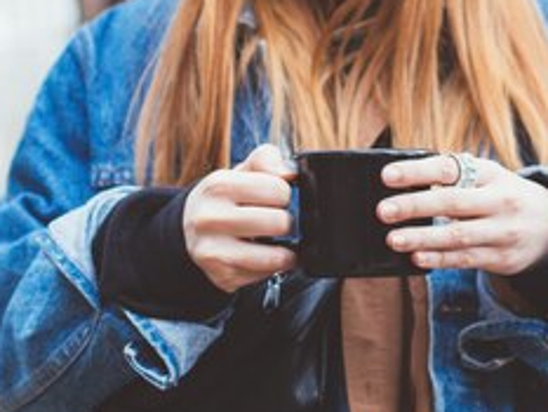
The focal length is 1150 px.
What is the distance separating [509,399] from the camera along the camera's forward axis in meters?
1.26

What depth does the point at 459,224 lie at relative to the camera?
105 centimetres

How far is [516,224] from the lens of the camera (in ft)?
3.52

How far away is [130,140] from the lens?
54.3 inches

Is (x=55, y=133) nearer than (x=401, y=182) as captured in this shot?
No

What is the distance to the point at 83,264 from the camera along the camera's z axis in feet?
3.97

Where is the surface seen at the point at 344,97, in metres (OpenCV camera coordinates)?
(0.08, -0.13, 1.34)

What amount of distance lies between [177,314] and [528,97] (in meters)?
0.47

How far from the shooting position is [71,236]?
4.01 feet

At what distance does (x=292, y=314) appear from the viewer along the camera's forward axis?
1195mm

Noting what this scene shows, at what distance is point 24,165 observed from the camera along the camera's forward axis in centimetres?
140

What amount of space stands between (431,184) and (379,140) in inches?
11.1

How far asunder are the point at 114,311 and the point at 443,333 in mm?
350

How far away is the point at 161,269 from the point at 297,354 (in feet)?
0.56

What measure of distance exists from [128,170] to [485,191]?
481mm

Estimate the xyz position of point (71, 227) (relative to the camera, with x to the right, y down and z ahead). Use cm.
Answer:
(-21, 2, 123)

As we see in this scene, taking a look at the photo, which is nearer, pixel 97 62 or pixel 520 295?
pixel 520 295

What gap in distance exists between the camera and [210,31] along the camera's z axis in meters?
1.34

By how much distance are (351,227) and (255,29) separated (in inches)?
15.7

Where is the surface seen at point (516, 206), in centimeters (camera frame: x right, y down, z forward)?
(23, 0, 108)

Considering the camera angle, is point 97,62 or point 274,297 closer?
point 274,297
